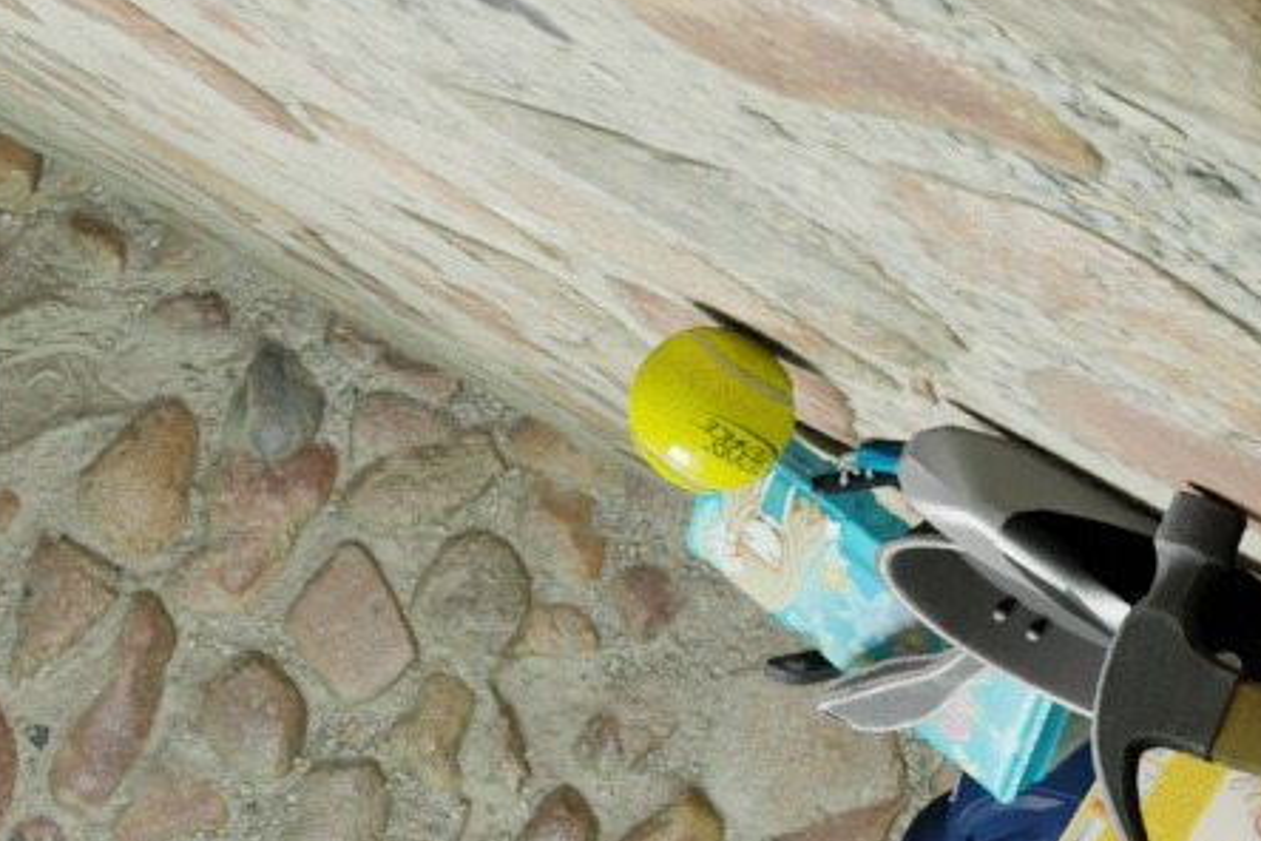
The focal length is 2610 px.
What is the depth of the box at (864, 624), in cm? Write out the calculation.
Opposite edges: (697, 494), (1044, 776)
Physical size ≈ 22.8 cm
Size in the image = sqrt((1044 - 697)^2 + (776 - 494)^2) = 447 px
Depth = focal length * physical size / size in the image = 2610 * 22.8 / 447 = 133.1 cm
